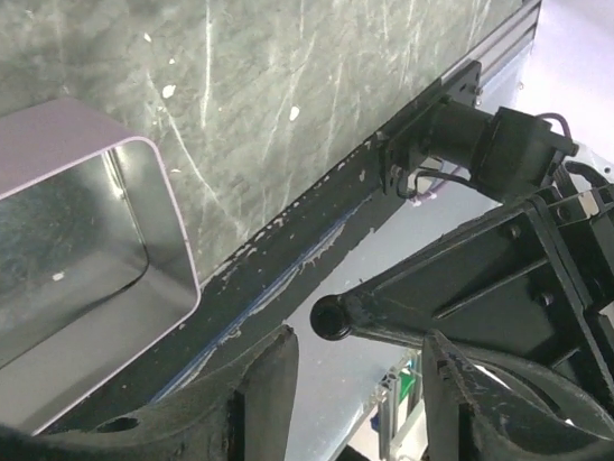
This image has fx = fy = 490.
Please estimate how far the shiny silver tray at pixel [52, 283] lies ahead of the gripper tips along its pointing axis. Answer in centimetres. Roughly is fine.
Approximately 7cm
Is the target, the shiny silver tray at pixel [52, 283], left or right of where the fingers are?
Left
